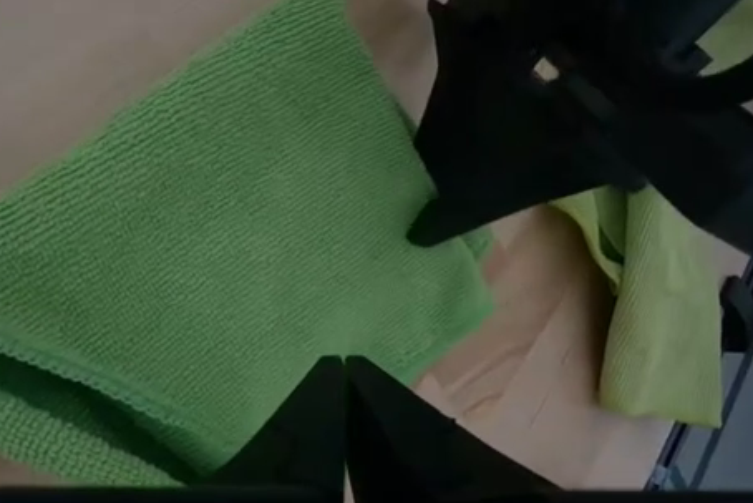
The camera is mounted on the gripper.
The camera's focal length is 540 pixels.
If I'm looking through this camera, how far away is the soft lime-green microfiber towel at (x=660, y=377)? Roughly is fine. 0.31 m from the camera.
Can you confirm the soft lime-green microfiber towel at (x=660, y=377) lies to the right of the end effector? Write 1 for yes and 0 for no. 1
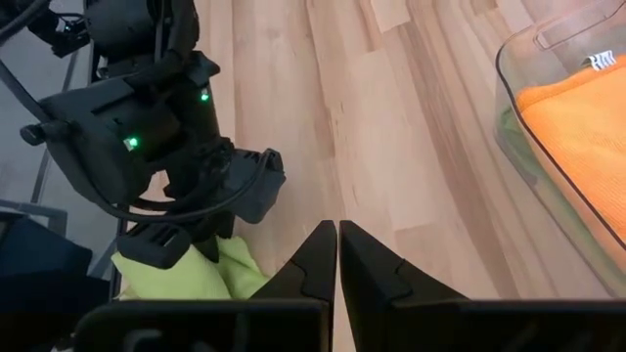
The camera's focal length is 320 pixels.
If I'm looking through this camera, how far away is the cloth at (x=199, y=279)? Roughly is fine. 0.36 m from the camera.
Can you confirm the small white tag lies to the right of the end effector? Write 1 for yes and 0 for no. 1
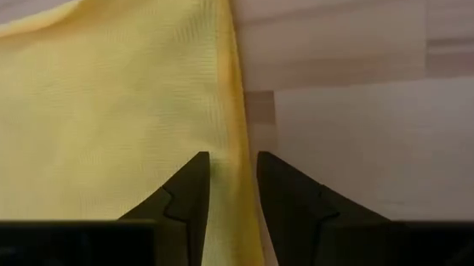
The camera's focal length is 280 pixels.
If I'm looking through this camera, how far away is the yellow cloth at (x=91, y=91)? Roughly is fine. 0.14 m from the camera.
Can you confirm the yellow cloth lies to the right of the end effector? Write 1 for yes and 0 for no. 0
